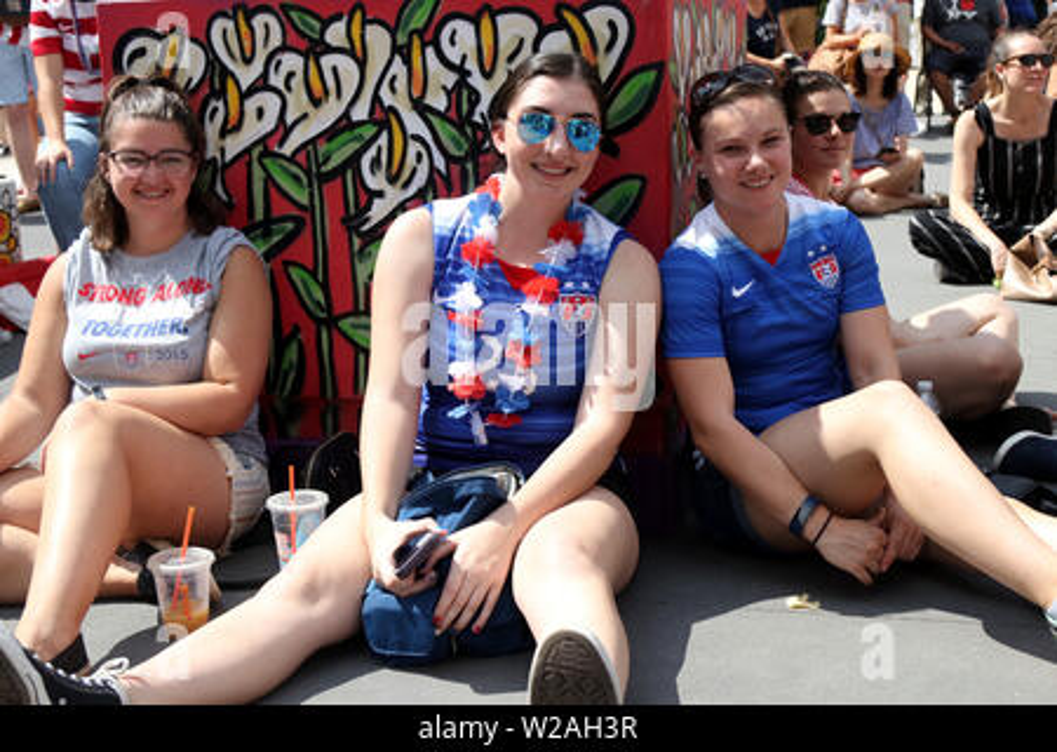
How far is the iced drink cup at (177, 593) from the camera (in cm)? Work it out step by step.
Edge pixels: (178, 547), (178, 639)
Real size ≈ 22.4 cm
Size in pixels = 639 - 547 = 92 px
Focal length ≈ 1260 px
Depth = focal length * real size / size in pixels = 1260 * 22.4 / 92 = 306.8 cm
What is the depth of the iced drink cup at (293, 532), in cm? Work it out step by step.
Edge pixels: (282, 491), (282, 567)
Real size ≈ 20.3 cm
Size in pixels = 567 - 491 = 76 px
Depth = focal length * real size / size in pixels = 1260 * 20.3 / 76 = 336.6 cm
